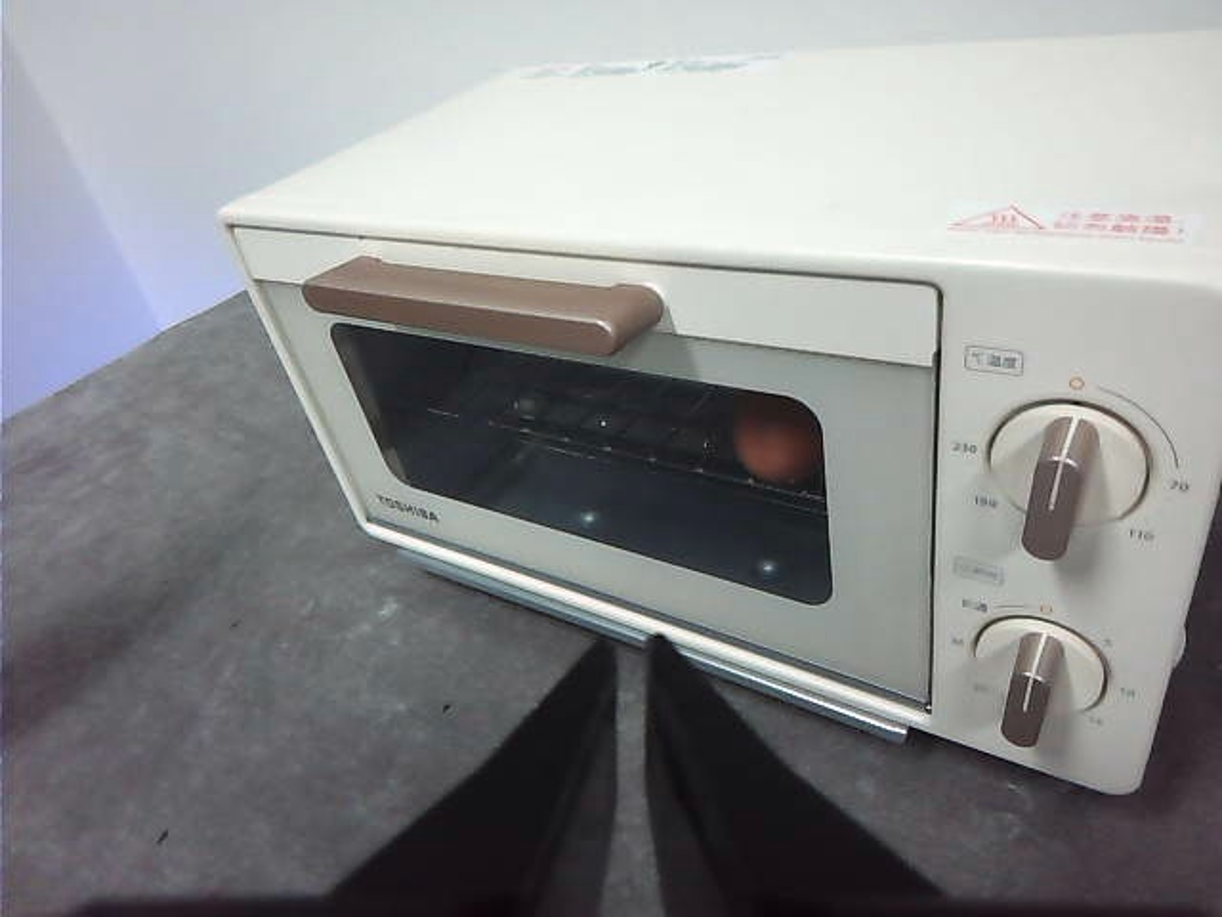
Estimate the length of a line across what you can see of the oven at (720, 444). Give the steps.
Real size ≈ 27.5 cm
Opposite edges: (720, 62), (720, 675)
Size in the image = 675 - 62 = 613 px
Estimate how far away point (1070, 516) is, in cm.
20.6
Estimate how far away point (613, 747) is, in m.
0.111
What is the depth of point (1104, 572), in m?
0.228
